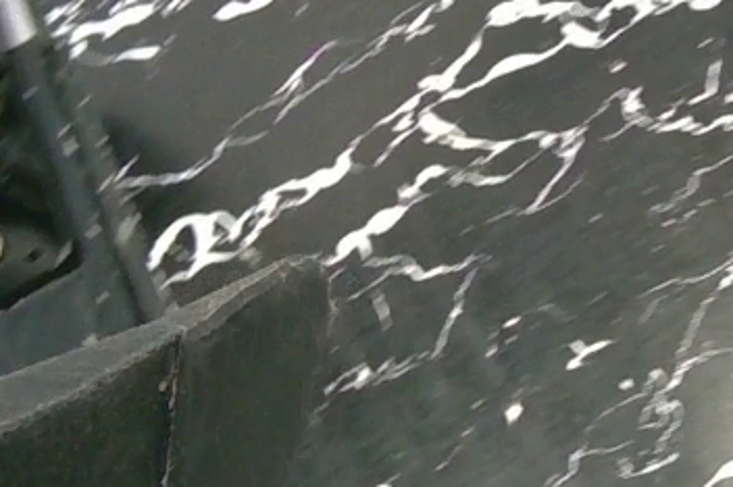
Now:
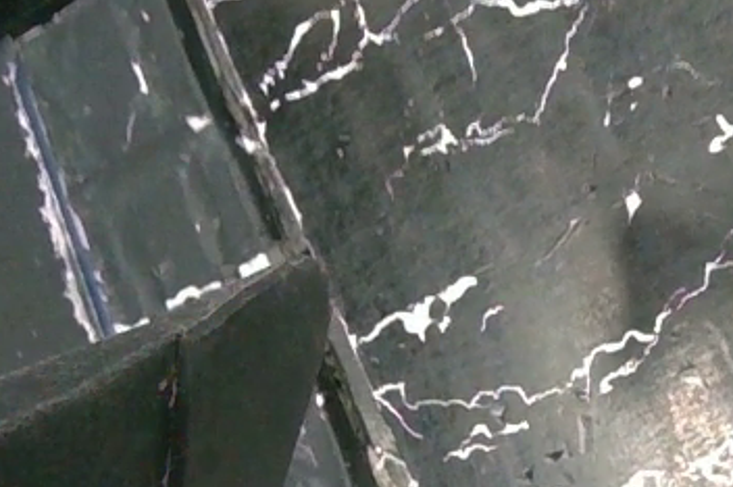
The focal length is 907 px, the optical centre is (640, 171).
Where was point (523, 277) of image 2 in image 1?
[426, 481]
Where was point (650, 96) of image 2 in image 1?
[524, 331]
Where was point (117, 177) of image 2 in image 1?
hidden
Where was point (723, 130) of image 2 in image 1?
[578, 352]
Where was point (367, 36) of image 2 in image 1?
hidden
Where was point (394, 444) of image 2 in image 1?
out of view
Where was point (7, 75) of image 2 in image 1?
out of view
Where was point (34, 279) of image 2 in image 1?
out of view
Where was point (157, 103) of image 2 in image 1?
hidden
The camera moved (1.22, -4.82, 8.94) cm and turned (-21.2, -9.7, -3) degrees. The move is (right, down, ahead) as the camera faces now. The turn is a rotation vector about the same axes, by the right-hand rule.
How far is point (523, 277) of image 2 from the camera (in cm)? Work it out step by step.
Same point in image 1: (426, 481)
Lens distortion: small
With the camera's turn undone = (426, 481) rotated by (21.2, 9.7, 3) degrees = (585, 124)
Parallax in y = 124 − 277 = -153 px
Pixels from centre = 124 − 171 = -47 px
Depth = (focal length × move down − pixels from centre × move ahead) ÷ parallax = (907 × (-4.82) − (-47) × 8.94) ÷ (-153) = (-4371.74 − (-420.18)) ÷ (-153) = -3951.56 ÷ (-153) = 25.8 cm
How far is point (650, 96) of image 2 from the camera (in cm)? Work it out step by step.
Same point in image 1: (524, 331)
Lens distortion: small
With the camera's turn undone = (524, 331) rotated by (21.2, 9.7, 3) degrees = (680, -11)
Parallax in y = -11 − 96 = -107 px
Pixels from centre = -11 − 171 = -182 px
Depth = (focal length × move down − pixels from centre × move ahead) ÷ parallax = (907 × (-4.82) − (-182) × 8.94) ÷ (-107) = (-4371.74 − (-1627.08)) ÷ (-107) = -2744.66 ÷ (-107) = 25.7 cm
